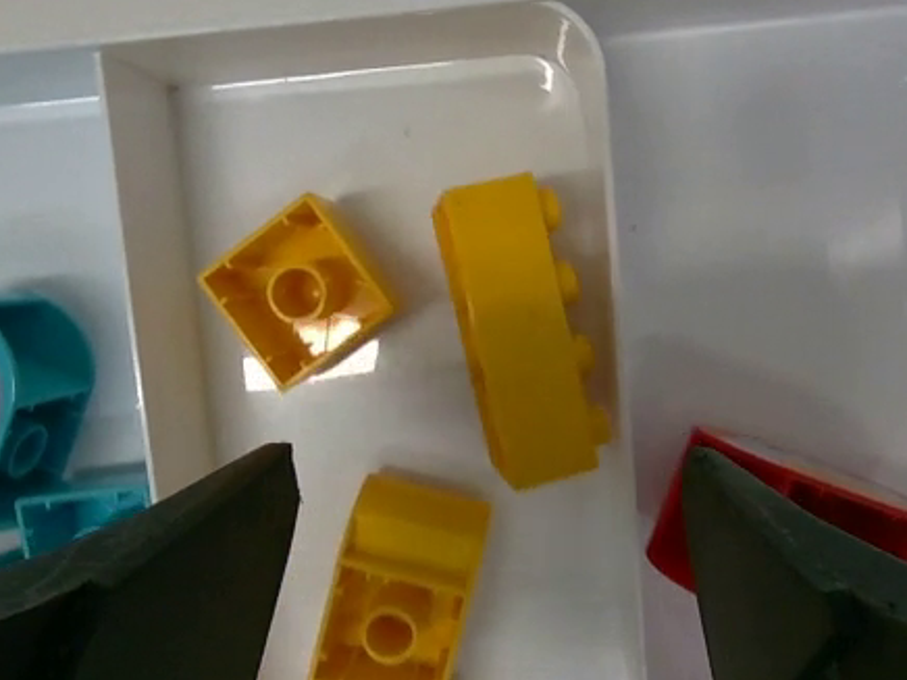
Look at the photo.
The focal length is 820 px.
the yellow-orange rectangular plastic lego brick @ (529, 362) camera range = 17 cm
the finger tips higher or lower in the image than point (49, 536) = higher
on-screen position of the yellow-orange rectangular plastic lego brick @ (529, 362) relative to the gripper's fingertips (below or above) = above
